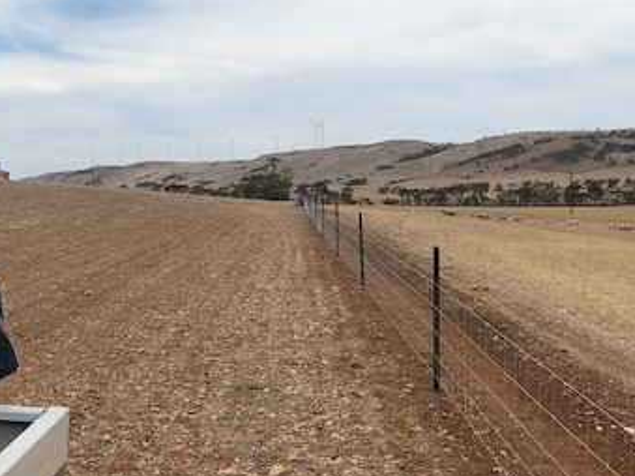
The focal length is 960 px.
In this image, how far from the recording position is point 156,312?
45.7 ft

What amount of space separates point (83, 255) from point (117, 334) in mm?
10159

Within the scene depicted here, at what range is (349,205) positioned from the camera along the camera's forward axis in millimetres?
80193

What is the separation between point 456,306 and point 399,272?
17.1ft

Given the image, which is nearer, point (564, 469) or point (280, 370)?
point (564, 469)

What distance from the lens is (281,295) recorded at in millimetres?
16626

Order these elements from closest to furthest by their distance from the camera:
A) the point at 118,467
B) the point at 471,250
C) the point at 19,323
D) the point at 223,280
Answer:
the point at 118,467
the point at 19,323
the point at 223,280
the point at 471,250

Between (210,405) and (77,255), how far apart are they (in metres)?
13.7

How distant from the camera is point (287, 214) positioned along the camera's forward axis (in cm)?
5821

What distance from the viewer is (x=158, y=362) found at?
10.3 m

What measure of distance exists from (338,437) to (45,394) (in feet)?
9.31

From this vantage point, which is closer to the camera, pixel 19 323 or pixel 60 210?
pixel 19 323

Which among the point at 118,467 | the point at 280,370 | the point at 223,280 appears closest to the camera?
the point at 118,467

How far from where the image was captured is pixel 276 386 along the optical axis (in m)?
9.46

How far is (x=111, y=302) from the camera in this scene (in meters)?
14.5

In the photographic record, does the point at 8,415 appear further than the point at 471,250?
No

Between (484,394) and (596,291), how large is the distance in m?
11.2

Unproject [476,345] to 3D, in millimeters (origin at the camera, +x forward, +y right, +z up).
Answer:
(11932, 1900, -1309)

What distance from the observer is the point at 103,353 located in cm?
1062

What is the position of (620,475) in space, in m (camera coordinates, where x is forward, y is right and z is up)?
(7.07, 2.12, -1.68)

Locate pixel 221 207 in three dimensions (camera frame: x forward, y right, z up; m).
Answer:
(61.30, -6.20, 1.97)

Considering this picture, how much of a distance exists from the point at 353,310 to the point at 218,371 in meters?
5.10

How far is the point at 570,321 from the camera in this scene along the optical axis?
50.6 ft
